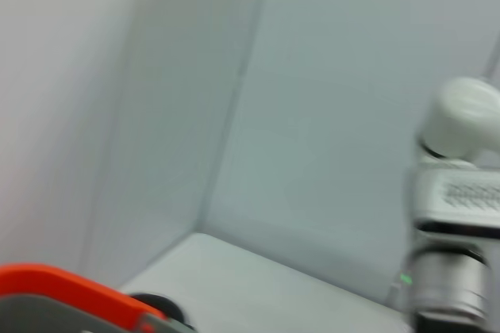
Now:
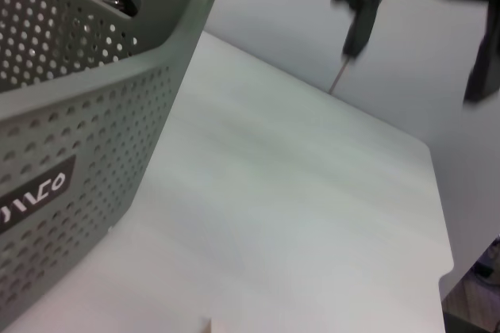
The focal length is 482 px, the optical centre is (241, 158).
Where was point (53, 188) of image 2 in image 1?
out of view
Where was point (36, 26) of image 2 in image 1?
out of view
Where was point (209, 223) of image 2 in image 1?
out of view
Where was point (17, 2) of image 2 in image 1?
out of view
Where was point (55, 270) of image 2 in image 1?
out of view
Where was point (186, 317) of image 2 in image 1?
out of view
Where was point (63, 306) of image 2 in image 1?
out of view
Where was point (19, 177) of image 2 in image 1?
out of view
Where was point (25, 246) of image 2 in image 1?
out of view
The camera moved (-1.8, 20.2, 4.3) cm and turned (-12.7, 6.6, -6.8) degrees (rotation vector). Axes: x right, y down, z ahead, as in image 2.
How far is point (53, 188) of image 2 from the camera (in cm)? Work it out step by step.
Same point in image 1: out of view, so can't triangulate
Estimated depth ~ 21.5 cm
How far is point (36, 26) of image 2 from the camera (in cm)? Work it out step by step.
Same point in image 1: out of view, so can't triangulate
Estimated depth ~ 37.9 cm
